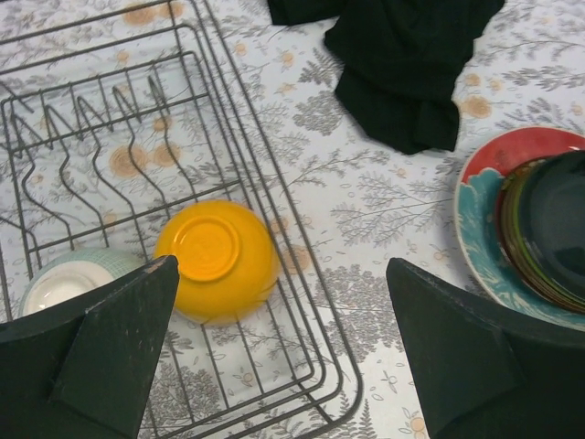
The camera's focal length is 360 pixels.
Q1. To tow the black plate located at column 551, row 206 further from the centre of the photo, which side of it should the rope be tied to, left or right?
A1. Right.

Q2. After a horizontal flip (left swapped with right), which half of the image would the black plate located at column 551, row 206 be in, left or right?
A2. Left.

